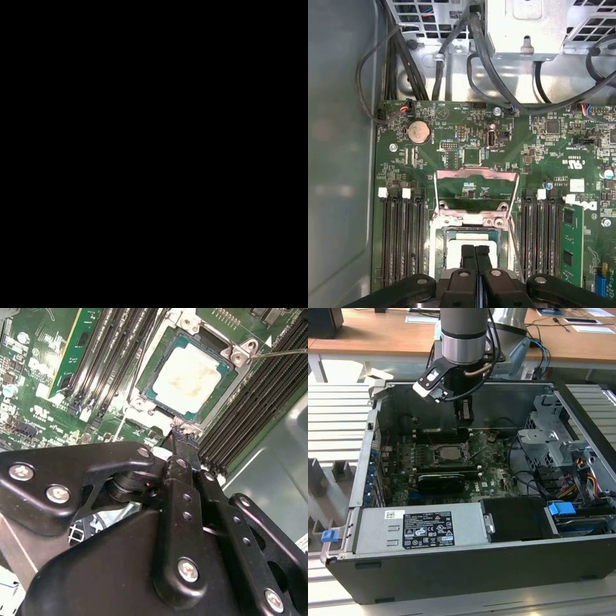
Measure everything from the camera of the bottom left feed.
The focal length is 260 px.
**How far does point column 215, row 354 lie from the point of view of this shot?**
18.8cm

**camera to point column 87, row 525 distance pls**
23.2cm

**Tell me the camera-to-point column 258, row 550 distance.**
8.3cm

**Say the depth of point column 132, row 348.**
19.0cm

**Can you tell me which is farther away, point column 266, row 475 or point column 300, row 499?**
Point column 266, row 475

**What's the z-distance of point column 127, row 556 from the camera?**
6.6cm

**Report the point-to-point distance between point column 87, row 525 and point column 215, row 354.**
17.9cm

